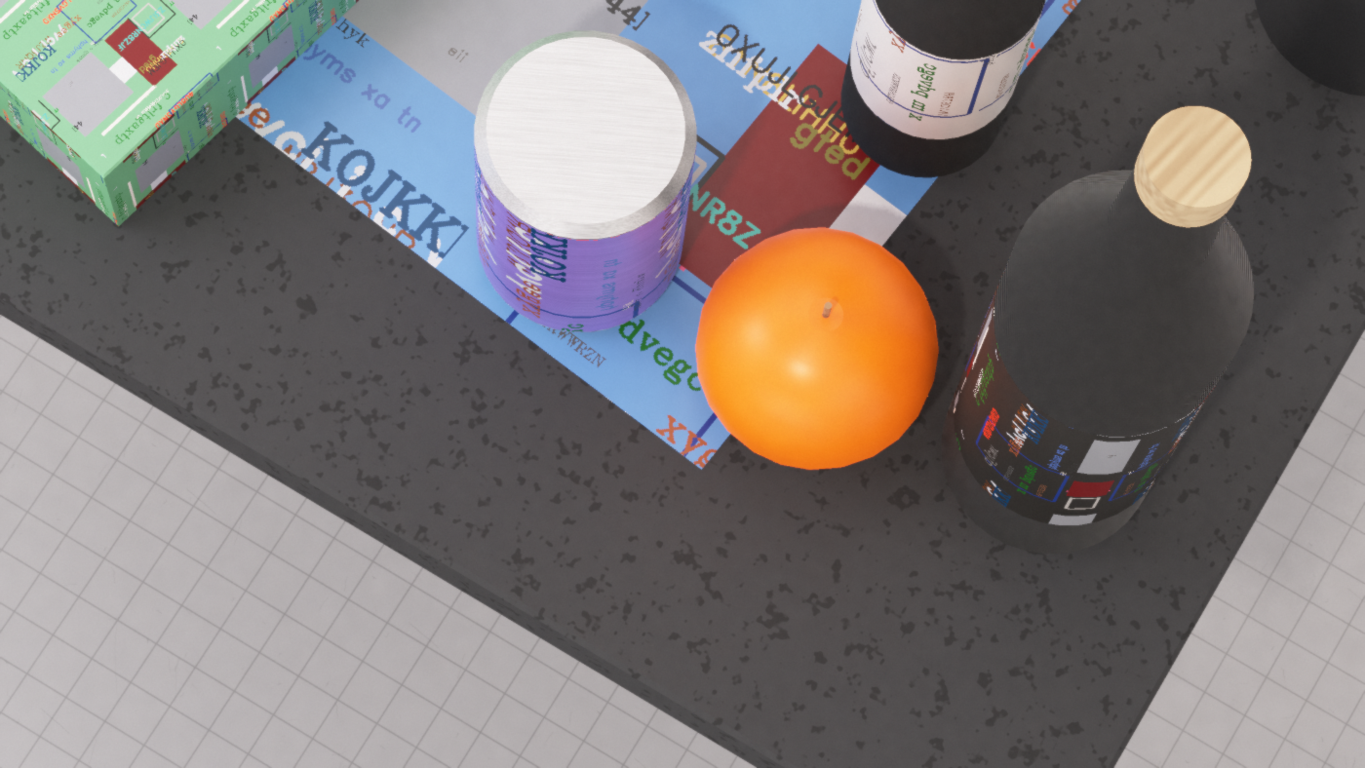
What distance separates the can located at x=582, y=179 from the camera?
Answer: About 1.22 metres
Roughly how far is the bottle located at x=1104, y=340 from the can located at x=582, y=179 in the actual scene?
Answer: About 0.20 metres
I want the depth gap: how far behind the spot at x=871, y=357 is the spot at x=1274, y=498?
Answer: About 0.96 metres
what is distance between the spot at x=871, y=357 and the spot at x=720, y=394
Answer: About 0.06 metres
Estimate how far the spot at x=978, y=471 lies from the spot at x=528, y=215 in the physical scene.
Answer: About 0.18 metres
